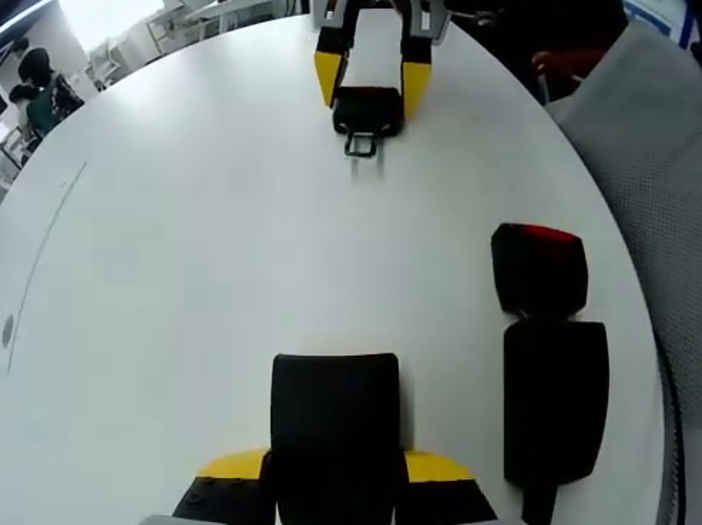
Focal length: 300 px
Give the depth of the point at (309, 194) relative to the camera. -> It's 7.5 in away.
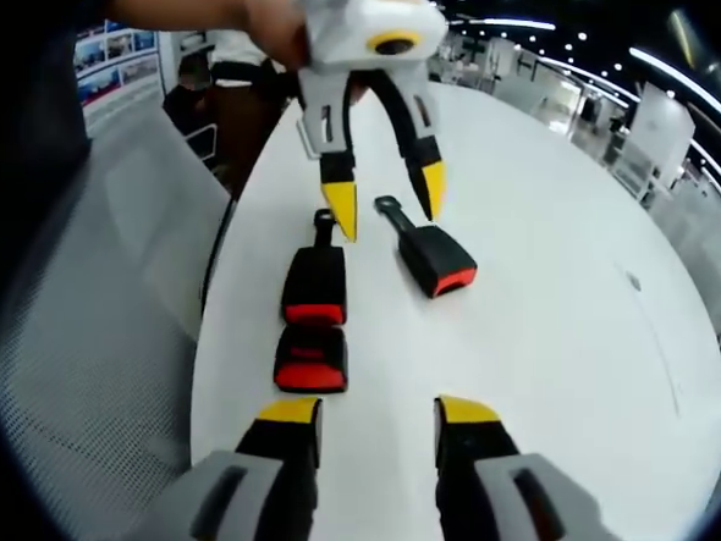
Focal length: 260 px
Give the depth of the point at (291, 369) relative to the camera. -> It's 6.1 in away.
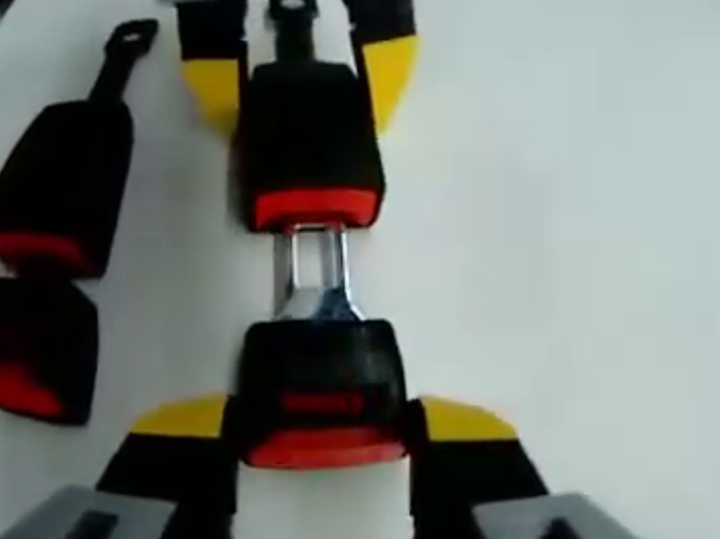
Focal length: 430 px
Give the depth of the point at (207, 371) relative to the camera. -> It's 5.5 in away.
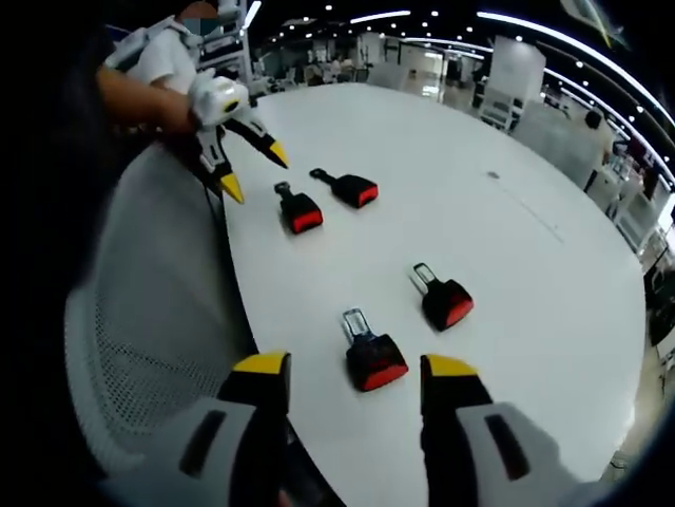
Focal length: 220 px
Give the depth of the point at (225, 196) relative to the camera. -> It's 15.8 in away.
